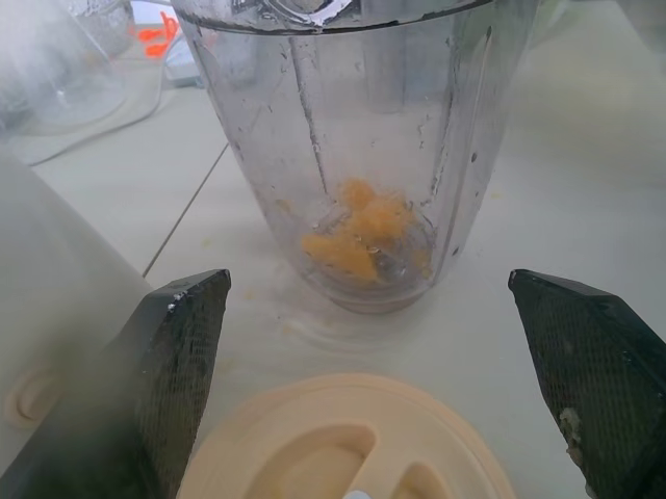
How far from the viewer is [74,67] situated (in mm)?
445

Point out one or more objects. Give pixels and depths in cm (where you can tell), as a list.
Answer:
- cream lid (349, 442): 16.0 cm
- orange segments (364, 234): 16.4 cm
- blender jar (359, 146)

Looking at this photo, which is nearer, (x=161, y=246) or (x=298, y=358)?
(x=298, y=358)

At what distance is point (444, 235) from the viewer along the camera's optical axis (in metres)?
0.177

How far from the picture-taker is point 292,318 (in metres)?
0.226

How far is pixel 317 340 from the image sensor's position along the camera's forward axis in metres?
0.215

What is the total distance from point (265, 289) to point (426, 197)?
12.6 cm

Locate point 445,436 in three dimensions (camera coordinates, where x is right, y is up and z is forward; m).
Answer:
(0.044, -0.071, 0.156)

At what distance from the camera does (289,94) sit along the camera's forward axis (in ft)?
0.369

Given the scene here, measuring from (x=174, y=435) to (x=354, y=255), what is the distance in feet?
0.384

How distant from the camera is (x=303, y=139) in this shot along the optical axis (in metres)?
0.126

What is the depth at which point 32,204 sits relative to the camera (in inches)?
5.34

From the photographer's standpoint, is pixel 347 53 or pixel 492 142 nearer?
pixel 347 53

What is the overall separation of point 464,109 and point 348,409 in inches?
4.77

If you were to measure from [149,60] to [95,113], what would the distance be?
0.127 metres

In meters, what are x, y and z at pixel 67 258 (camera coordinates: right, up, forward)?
(-0.091, -0.003, 0.142)

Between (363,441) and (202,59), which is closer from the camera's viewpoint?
(202,59)

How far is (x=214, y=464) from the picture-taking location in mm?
161
